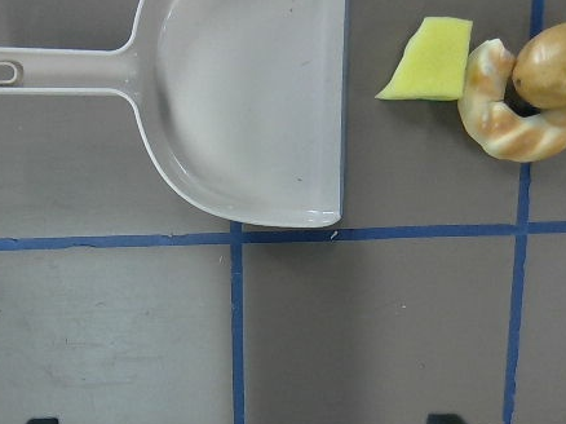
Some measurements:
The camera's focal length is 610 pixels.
With pixel rows counted downward from the top edge, which has the larger row number, the yellow sponge or the croissant?
Answer: the croissant
Reading the camera's view from left to right, is the gripper reached before the yellow sponge?
Answer: yes
Suppose the wrist-camera picture is spun 180 degrees. Of the yellow sponge or the croissant, which ends up closer to the image's bottom?
Answer: the yellow sponge
Shifting the gripper to the camera's left: is that moving closer to the yellow sponge?
Answer: no
